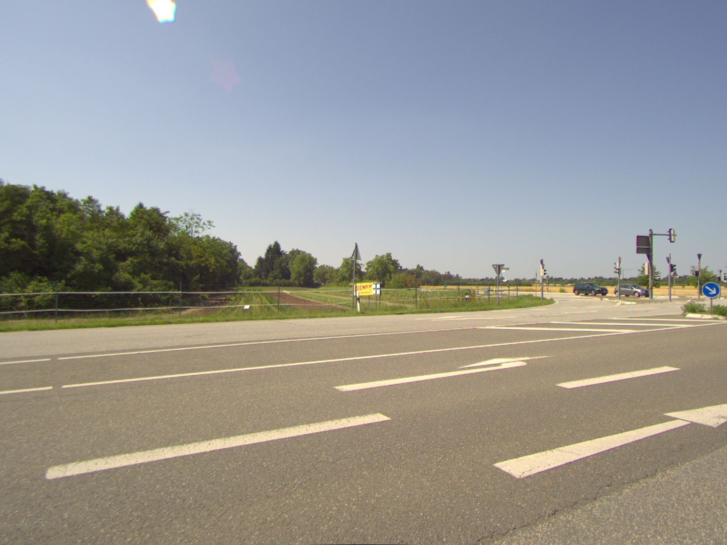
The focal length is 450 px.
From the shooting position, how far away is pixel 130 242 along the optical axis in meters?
51.6

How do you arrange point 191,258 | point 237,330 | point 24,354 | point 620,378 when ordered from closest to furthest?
point 620,378
point 24,354
point 237,330
point 191,258

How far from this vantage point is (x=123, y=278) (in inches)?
1555

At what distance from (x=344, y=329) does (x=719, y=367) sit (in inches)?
298

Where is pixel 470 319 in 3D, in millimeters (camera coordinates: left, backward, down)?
(-3603, -14955, 1511)

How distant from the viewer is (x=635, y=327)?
516 inches

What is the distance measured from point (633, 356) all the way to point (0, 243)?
43758 mm

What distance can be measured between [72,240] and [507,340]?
41279 mm

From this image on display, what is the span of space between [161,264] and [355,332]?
4909 centimetres

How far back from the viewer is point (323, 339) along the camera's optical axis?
9.62m

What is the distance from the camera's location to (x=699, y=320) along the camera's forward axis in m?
15.1

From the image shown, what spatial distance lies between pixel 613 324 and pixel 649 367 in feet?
23.3

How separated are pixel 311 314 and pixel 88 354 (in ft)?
36.8

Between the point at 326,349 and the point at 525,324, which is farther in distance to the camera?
the point at 525,324

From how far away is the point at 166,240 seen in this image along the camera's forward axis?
211 ft

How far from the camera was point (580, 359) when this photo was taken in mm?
8036

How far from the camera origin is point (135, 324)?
13907mm

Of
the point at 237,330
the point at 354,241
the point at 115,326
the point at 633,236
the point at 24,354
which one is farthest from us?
the point at 633,236

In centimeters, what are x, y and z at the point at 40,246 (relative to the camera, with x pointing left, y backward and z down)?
(2637, -3660, -200)

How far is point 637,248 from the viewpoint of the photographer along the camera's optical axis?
4309cm

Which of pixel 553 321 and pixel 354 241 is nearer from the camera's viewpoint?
pixel 553 321

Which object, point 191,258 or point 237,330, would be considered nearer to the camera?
point 237,330

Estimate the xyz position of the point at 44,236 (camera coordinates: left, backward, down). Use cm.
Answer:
(2662, -3742, -287)
